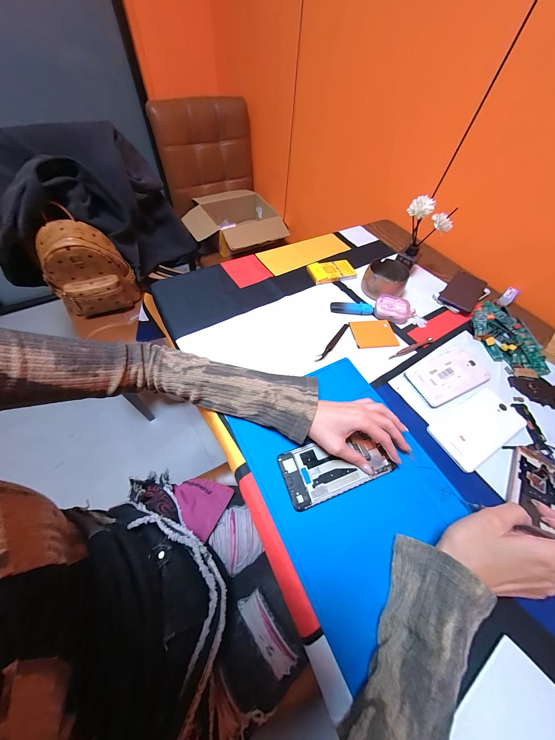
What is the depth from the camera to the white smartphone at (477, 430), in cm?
37.2
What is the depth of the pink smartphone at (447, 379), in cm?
41.8
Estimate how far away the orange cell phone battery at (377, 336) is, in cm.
46.3
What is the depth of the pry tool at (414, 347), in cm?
44.9
